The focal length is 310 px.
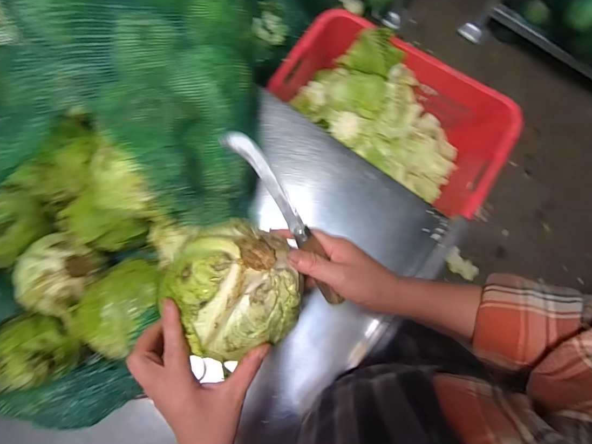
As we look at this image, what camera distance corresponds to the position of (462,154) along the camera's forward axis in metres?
0.962

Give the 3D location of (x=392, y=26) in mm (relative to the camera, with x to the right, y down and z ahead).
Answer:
(455, -922, 1467)

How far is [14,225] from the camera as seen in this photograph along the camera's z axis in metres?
0.445

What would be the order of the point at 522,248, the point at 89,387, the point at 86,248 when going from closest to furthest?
the point at 89,387, the point at 86,248, the point at 522,248

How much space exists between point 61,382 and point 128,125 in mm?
337

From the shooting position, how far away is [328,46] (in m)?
0.890

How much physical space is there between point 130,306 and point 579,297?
47.3 centimetres

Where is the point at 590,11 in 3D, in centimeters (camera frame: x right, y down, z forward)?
(101.7, -72.8, 108.8)

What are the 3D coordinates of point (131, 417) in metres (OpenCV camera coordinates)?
(-0.245, 0.291, 0.465)

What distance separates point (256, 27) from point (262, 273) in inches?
36.02

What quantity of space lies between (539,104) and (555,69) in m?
0.152

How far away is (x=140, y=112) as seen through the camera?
46.0 centimetres

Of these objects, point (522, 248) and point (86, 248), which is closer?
point (86, 248)

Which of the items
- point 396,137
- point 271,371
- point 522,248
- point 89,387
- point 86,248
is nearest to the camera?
point 89,387

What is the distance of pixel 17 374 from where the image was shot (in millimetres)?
389

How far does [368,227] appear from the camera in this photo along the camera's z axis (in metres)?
0.555

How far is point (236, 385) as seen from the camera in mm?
276

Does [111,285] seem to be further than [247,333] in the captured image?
Yes

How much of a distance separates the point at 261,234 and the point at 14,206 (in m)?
0.400

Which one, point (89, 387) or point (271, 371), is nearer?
point (89, 387)

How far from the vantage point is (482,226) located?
54.94 inches

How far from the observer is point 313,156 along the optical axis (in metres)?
0.572

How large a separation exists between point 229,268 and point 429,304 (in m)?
0.188
